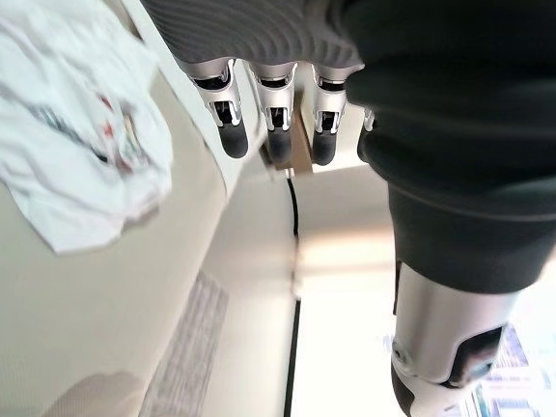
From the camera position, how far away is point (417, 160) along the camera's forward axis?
0.199 feet

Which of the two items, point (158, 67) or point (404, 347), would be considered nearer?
point (404, 347)

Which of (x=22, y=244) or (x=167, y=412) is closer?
(x=22, y=244)

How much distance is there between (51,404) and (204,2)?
44.6 cm

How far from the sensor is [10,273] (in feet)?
1.007

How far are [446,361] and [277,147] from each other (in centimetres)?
13.3

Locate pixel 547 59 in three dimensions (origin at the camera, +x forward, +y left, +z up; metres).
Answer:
(0.044, -0.041, 0.023)

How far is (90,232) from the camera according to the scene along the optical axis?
0.359m

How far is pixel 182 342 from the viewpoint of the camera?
1181 mm

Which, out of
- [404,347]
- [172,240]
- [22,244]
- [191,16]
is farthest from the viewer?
[172,240]

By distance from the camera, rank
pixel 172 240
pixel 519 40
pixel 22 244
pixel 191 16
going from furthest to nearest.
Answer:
1. pixel 172 240
2. pixel 22 244
3. pixel 191 16
4. pixel 519 40

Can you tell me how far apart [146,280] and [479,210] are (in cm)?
47.0

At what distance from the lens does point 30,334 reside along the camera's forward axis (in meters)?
0.322

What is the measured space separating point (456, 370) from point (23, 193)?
36.4 cm

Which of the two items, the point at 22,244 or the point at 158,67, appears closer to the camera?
the point at 22,244

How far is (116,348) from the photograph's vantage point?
403 mm

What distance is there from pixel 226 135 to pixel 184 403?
50.70 inches

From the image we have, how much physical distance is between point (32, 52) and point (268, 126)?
0.950 ft

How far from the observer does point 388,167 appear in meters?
0.066

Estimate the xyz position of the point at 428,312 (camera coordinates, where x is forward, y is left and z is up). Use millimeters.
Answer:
(95, -49, -34)

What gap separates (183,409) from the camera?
1.130 meters

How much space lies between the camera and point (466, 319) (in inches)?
3.50

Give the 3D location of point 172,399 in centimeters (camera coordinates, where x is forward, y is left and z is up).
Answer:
(108.3, 37.6, -68.4)
